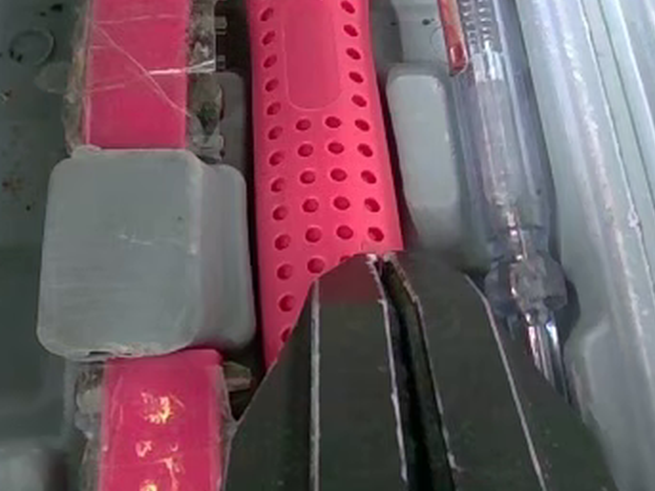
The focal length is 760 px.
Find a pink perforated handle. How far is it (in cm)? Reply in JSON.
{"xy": [312, 121], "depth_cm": 11.3}
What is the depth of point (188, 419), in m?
0.10
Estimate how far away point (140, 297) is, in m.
0.10
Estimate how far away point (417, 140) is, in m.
0.12
